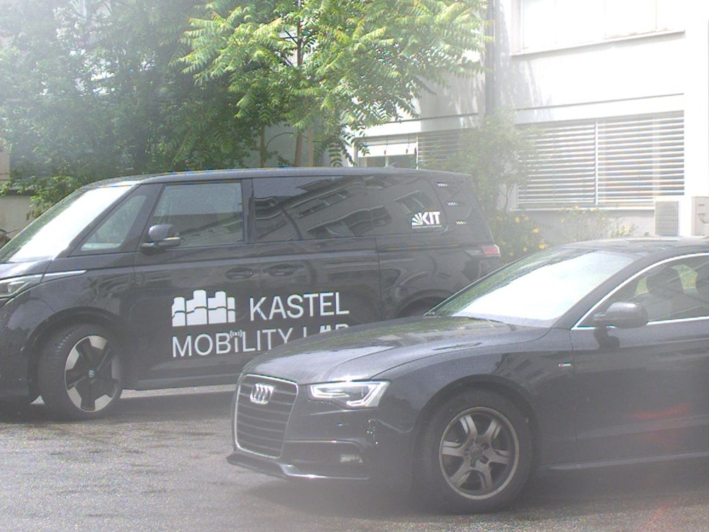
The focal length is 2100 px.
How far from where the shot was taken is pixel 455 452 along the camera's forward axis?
34.6 feet

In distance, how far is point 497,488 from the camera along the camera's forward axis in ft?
35.2

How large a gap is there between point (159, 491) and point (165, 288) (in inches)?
173

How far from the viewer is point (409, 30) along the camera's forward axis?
2700 cm

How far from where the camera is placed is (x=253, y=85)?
26.4 meters

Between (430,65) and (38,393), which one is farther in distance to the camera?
(430,65)

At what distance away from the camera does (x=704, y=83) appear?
26.1 metres

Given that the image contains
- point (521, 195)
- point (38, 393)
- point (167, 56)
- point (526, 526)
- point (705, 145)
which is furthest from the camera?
point (521, 195)

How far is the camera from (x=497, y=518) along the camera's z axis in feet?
35.1

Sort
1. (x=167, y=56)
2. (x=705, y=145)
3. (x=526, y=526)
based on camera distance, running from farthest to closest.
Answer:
(x=167, y=56)
(x=705, y=145)
(x=526, y=526)

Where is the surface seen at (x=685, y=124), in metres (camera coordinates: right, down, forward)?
(4.19, -1.78, 26.69)

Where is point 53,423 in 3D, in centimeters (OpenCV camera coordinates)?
(-226, 117, 1574)

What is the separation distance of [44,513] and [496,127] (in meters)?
20.9

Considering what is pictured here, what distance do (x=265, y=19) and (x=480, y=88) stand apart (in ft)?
16.6

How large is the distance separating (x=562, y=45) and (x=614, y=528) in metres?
19.7

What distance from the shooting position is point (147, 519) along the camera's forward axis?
1063 centimetres

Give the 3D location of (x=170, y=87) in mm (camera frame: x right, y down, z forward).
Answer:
(-2531, -2448, 28913)

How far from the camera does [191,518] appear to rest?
10.7 m

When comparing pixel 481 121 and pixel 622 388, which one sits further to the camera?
pixel 481 121

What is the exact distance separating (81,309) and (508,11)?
51.5 ft

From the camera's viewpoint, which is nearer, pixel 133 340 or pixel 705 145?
pixel 133 340

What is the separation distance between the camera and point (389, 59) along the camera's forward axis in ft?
86.8

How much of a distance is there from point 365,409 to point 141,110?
1855 centimetres
